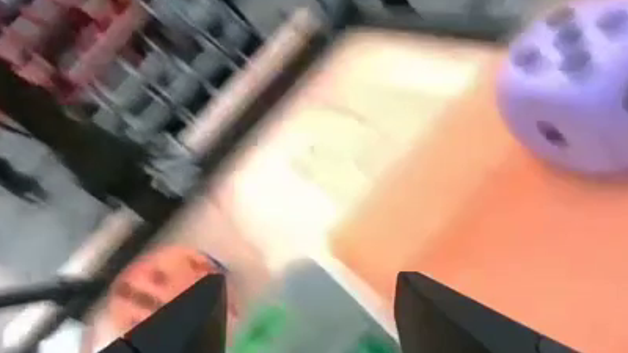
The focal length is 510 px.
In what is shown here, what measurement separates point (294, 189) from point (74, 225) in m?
3.124

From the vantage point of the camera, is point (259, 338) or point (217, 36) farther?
point (217, 36)

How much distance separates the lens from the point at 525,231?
355 millimetres

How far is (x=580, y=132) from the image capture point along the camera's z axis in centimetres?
31.8

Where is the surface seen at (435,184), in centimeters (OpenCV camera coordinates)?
(8.9, 0.6, 38.9)

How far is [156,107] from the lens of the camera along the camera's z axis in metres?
2.254

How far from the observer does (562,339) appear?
0.964ft

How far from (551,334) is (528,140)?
5.17 inches

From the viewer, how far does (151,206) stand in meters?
0.672

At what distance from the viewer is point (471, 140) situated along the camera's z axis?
388 millimetres

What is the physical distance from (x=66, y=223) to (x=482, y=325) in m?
3.712

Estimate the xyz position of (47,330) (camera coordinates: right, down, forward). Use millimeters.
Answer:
(-377, 218, 670)

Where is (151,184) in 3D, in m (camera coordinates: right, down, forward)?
(-0.220, 0.011, 0.668)

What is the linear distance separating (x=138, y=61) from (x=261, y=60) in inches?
60.81

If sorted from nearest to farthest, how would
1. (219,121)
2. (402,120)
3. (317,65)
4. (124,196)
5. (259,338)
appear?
(259,338), (402,120), (124,196), (317,65), (219,121)

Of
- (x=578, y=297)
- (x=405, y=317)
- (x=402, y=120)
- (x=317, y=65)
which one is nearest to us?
(x=405, y=317)

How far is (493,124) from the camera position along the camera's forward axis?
39.3cm

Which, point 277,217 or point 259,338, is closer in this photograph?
point 259,338

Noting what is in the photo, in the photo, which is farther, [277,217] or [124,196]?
[124,196]

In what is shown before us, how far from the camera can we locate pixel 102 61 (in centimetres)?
214.5

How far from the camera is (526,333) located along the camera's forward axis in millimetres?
77

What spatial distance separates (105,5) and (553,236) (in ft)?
7.066

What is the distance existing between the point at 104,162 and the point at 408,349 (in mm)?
579
